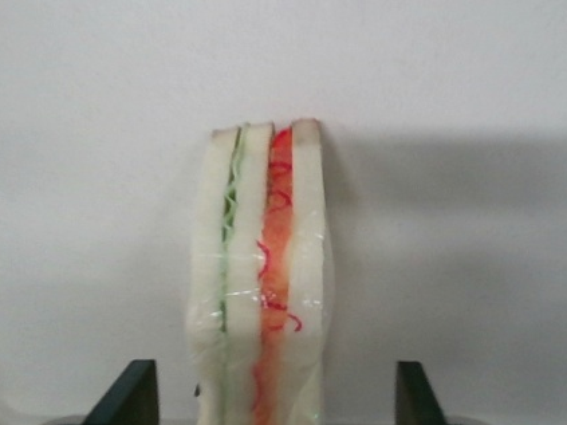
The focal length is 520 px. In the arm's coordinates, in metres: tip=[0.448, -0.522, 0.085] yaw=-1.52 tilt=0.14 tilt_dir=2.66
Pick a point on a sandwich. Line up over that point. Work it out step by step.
Sandwich: at (259, 311)
Spot straight below the gripper: (283, 362)
Offset right in the image ≈ -0.008 m
Offset up in the image ≈ 0.013 m
Image right, in the arm's axes = (cos(yaw), sin(yaw)) = (cos(-1.52), sin(-1.52)) = (0.051, -0.999)
Image up, in the arm's axes = (-sin(yaw), cos(yaw)) = (0.999, 0.051)
Move = offset right × image right + offset up × image up = -0.008 × (0.051, -0.999) + 0.013 × (0.999, 0.051) = (0.013, 0.009) m
Goal = tip + move = (0.448, -0.522) + (0.013, 0.009) = (0.461, -0.513) m
Distance to move = √(0.013² + 0.009²) = 0.016 m
Lined up before the move (within 0.02 m)? 0.016 < 0.02, so yes
